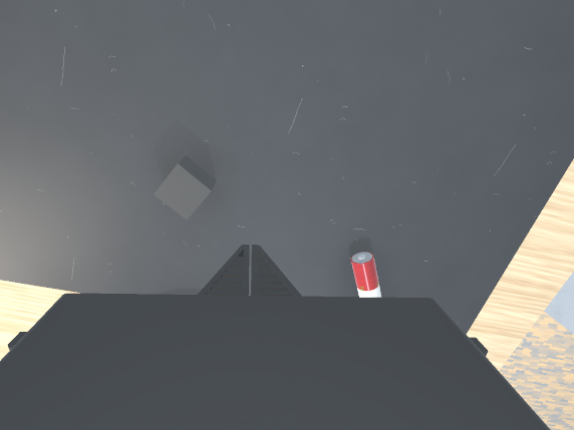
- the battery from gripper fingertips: 19.4cm.
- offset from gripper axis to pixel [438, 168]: 16.2cm to the right and 0.8cm up.
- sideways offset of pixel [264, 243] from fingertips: 1.2cm to the right.
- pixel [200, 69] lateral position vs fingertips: 4.0cm to the left.
